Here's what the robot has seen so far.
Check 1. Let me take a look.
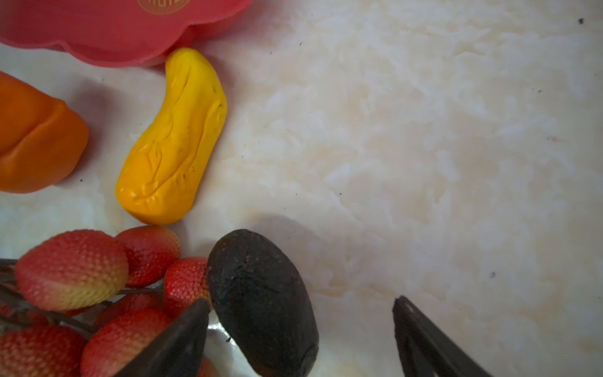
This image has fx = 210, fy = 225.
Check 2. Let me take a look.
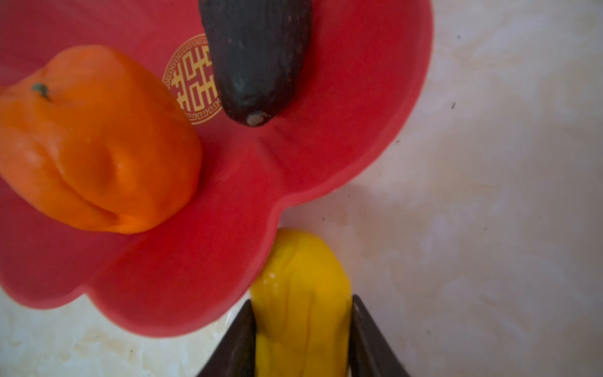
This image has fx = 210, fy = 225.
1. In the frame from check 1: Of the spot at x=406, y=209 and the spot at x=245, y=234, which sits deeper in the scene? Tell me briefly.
Looks like the spot at x=406, y=209.
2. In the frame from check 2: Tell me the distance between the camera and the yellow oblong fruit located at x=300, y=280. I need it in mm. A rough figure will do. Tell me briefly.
Its depth is about 74 millimetres.
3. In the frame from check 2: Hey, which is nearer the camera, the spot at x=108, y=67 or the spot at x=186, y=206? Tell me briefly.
It looks like the spot at x=108, y=67 is nearer.
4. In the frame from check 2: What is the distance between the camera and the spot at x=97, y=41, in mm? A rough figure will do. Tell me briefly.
That's 152 millimetres.
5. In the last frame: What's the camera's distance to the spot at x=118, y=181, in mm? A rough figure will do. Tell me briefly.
79 millimetres or so.
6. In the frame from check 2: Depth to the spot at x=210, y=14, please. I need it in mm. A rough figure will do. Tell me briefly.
84 millimetres.
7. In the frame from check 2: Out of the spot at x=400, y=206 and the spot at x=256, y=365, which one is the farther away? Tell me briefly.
The spot at x=400, y=206 is further away.
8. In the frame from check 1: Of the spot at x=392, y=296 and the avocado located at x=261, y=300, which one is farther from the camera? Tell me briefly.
Probably the spot at x=392, y=296.
